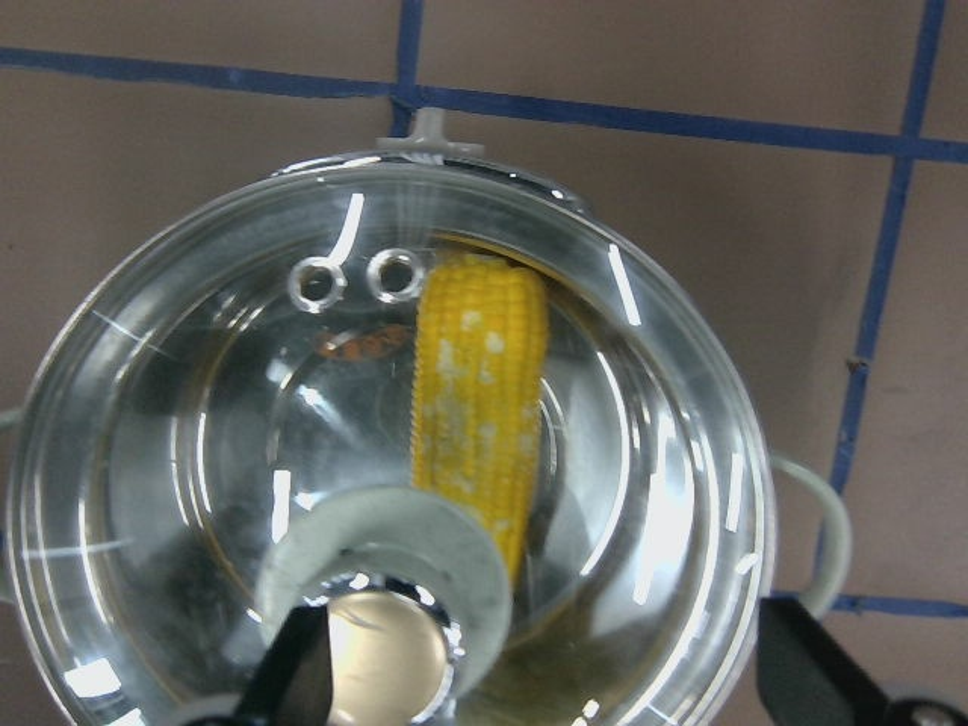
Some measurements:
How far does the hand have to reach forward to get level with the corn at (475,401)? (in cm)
10.2 cm
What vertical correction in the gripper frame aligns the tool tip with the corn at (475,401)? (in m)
0.033 m up
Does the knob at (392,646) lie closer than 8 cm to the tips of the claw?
Yep
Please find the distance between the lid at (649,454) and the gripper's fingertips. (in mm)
138 mm
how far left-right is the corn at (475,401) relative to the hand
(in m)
0.016 m to the left
